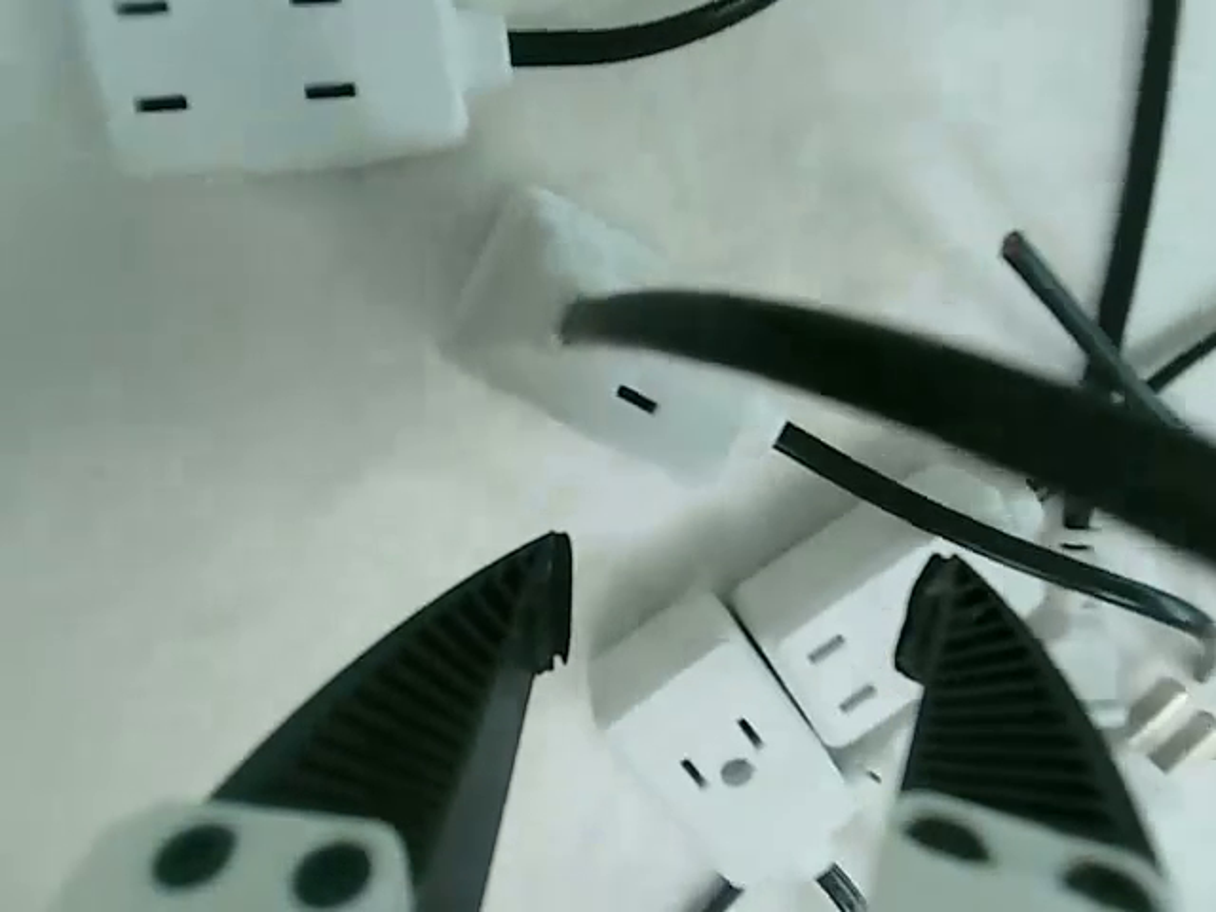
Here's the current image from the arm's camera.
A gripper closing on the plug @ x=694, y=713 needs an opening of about 2.8 cm.
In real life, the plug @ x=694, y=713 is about 5.4 cm long.
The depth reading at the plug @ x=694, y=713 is 14.4 cm.
